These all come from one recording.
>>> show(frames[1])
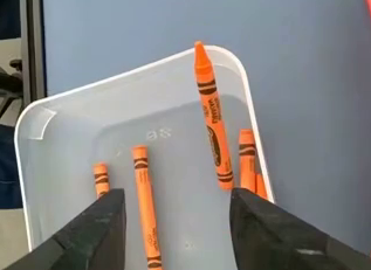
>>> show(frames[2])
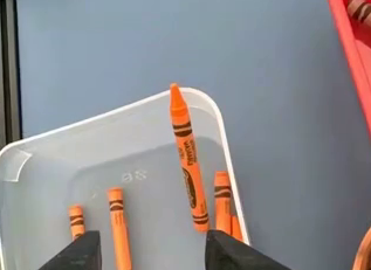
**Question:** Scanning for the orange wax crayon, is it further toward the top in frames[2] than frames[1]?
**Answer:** No

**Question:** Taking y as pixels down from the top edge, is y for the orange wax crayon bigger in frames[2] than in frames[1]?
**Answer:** Yes

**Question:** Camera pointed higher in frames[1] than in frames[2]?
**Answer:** No

